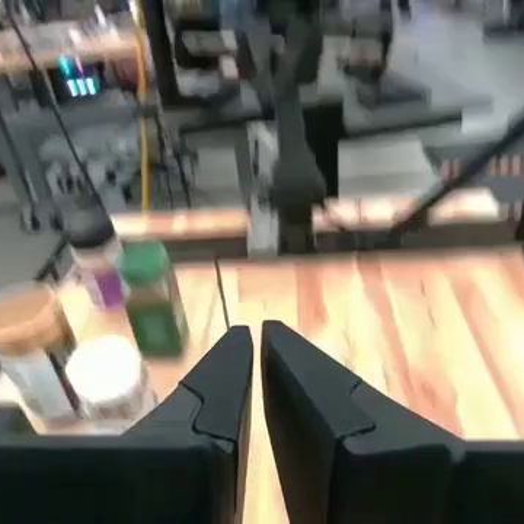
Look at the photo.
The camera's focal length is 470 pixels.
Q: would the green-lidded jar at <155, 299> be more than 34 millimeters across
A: yes
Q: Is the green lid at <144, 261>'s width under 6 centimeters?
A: yes
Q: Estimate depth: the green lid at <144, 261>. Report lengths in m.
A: approximately 0.394 meters
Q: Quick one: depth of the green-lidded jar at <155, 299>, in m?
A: approximately 0.398 meters
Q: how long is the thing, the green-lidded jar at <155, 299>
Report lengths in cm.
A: approximately 10.6 centimeters
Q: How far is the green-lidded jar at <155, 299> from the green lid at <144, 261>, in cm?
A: approximately 3.3 centimeters
